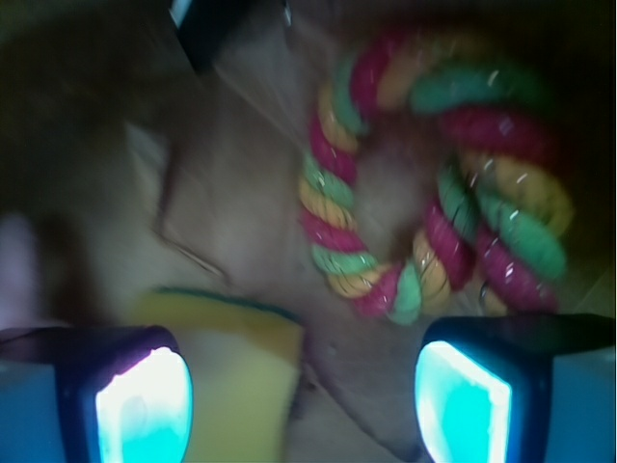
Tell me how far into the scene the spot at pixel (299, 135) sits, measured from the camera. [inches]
4.8
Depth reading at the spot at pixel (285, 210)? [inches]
4.5
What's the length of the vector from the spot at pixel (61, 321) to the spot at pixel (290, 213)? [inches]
3.3
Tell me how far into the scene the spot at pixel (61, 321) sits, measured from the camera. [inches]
3.9
